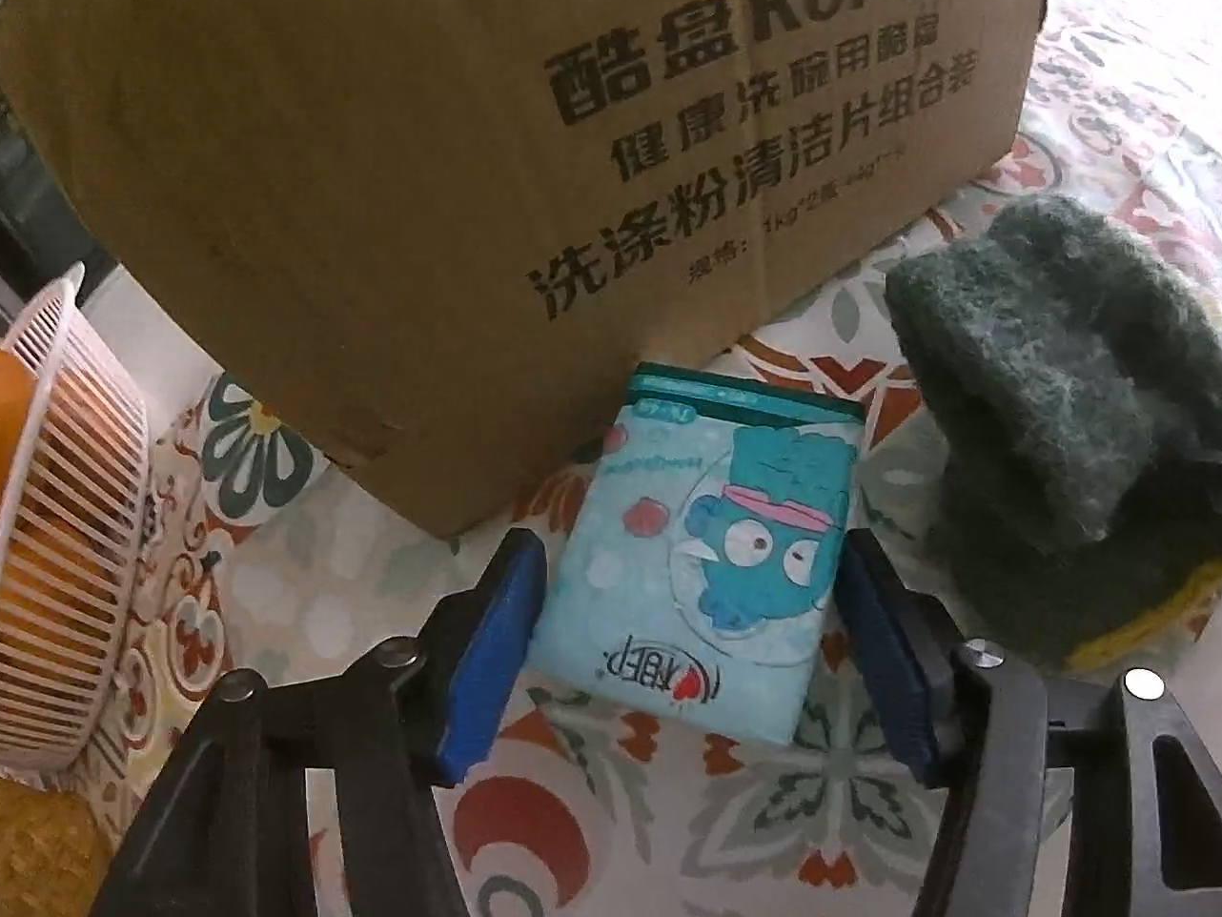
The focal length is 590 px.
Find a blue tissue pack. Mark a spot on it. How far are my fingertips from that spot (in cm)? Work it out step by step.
Where the fingertips would meet: at (687, 543), depth ≈ 13.1 cm
Blue tissue pack: at (697, 566), depth ≈ 10.3 cm
Ahead = object depth − fingertip depth = 10.3 − 13.1 = -2.8 cm
Right of the fingertips ≈ 0.2 cm
Down from the fingertips ≈ -0.3 cm
Straight-line distance = √(ahead² + right² + down²) = √((-2.8)² + 0.2² + (-0.3)²) = 2.8 cm
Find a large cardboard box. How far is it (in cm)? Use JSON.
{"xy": [464, 80], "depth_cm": 6.7}
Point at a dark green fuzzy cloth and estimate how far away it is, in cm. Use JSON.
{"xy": [1063, 356], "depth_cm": 9.3}
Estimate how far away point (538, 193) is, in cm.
8.7
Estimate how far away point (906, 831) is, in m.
0.091
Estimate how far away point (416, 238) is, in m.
0.079
